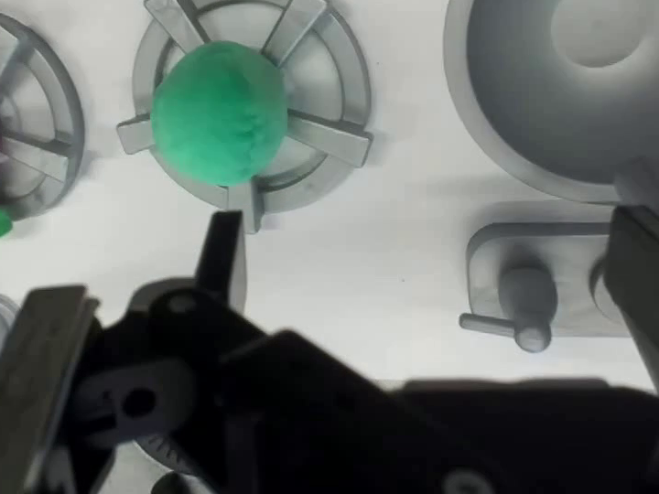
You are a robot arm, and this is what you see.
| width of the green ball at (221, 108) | 63 millimetres |
